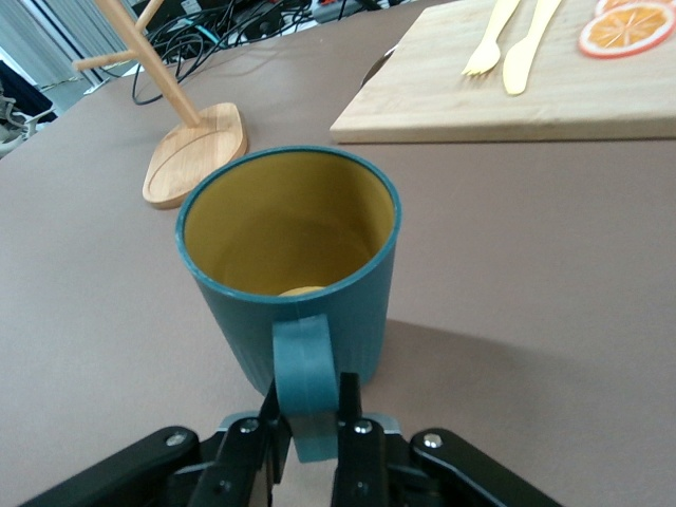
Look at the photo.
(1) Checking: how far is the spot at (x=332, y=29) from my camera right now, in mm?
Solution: About 636 mm.
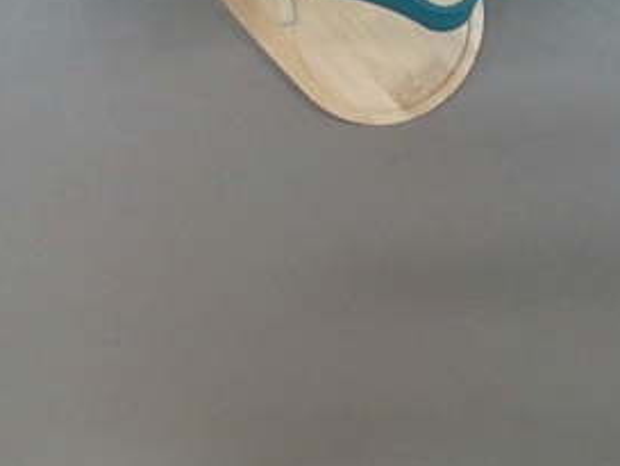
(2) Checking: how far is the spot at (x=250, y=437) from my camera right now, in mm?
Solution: About 654 mm.
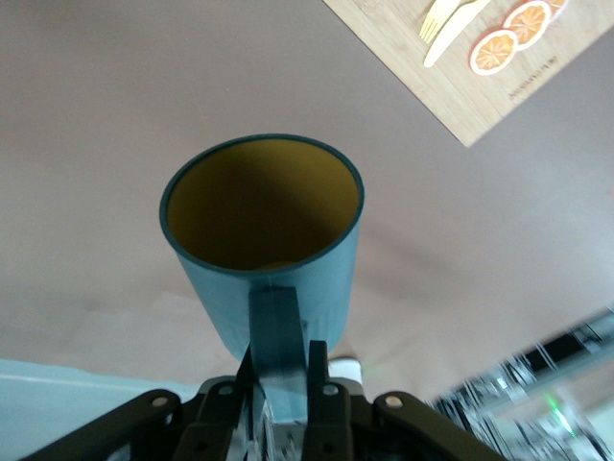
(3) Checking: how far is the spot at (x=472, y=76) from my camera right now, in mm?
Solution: About 485 mm.
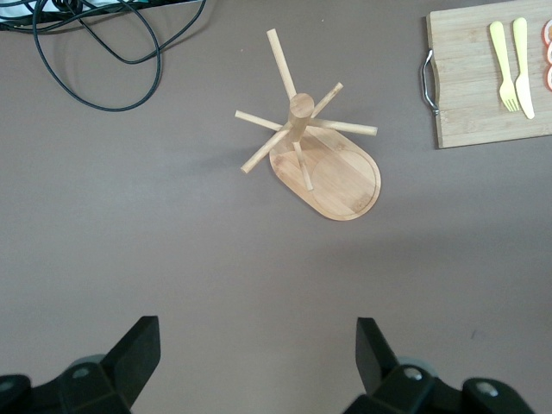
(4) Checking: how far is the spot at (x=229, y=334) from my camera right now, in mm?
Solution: About 637 mm.
